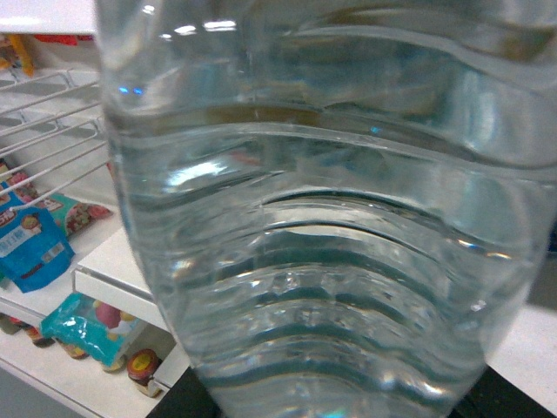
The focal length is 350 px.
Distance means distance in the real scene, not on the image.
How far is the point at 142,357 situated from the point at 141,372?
33 millimetres

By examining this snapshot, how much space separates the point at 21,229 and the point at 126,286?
17.07 inches

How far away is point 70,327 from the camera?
2.010ft

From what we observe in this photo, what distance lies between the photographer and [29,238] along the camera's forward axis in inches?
27.07

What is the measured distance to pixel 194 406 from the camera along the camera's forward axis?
6.8 cm

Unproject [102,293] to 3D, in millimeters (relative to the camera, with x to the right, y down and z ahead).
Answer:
(-220, 92, 414)

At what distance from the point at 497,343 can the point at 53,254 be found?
2.669 ft

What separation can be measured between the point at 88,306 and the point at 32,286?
19.1cm

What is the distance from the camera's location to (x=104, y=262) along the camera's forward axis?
0.432 m

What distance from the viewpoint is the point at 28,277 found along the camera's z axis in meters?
0.705

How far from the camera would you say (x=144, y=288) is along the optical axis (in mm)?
392

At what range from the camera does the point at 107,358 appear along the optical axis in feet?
1.868

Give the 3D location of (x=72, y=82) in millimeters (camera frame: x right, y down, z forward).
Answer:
(-423, -269, 684)

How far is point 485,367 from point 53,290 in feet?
2.795

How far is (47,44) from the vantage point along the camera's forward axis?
0.691 meters

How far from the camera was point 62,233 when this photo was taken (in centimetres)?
75.2

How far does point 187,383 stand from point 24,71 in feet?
2.763

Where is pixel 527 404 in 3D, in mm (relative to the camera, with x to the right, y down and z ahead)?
(45, 35, 64)
